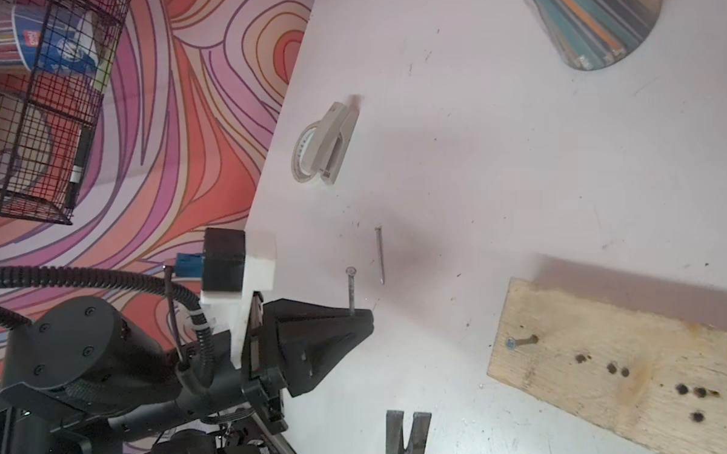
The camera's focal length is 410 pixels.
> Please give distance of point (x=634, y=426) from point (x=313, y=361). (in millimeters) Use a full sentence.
Measured point to point, point (x=634, y=426) and point (x=313, y=361) are 235 mm apart.
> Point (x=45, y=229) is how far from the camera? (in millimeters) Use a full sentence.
Relative to the camera, point (x=45, y=229) sits at a depth of 632 mm.
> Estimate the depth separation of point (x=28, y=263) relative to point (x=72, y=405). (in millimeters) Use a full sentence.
From the camera, point (x=28, y=263) is more distant than point (x=72, y=405) by 346 mm.
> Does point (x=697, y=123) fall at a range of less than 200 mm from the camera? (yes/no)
no
